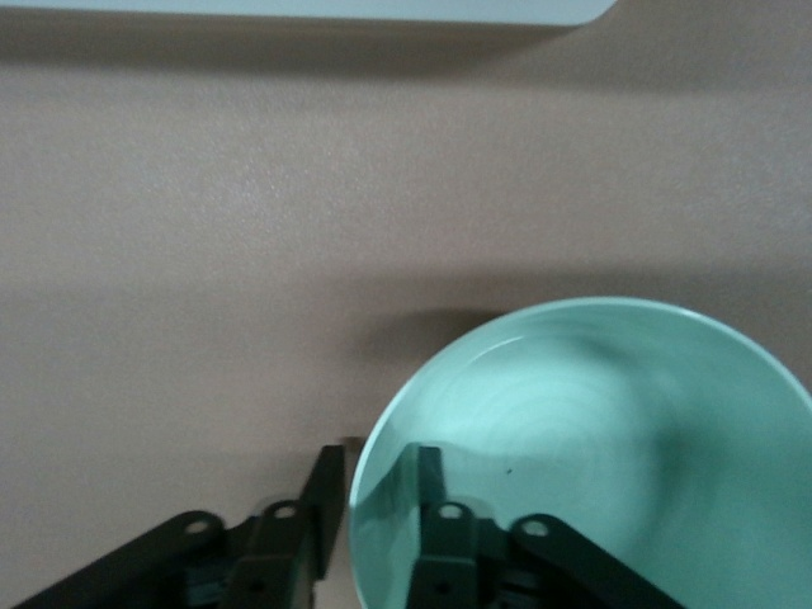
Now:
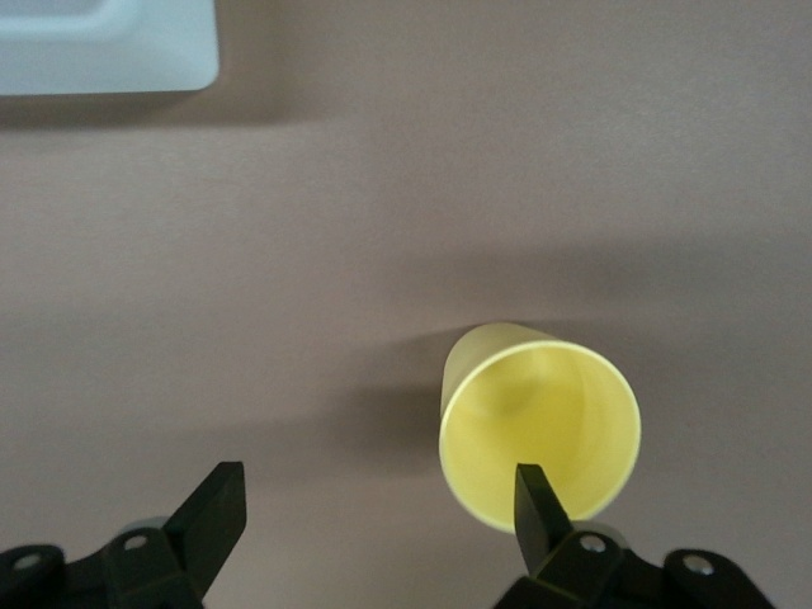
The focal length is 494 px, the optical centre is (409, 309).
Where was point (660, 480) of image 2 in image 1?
out of view
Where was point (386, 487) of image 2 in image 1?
out of view
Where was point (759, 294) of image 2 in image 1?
out of view
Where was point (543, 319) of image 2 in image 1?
out of view
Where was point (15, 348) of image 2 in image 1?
[214, 418]
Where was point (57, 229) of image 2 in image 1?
[312, 238]
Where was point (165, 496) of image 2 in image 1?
out of view
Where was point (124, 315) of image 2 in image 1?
[394, 384]
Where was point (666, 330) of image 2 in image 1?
out of view
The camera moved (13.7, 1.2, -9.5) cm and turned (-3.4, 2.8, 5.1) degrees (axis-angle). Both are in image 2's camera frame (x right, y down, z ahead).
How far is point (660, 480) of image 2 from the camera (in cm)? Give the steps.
Same point in image 1: out of view, so can't triangulate
Estimated depth ≈ 28.0 cm
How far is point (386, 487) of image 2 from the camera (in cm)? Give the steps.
Same point in image 1: out of view, so can't triangulate
Estimated depth ≈ 27.6 cm
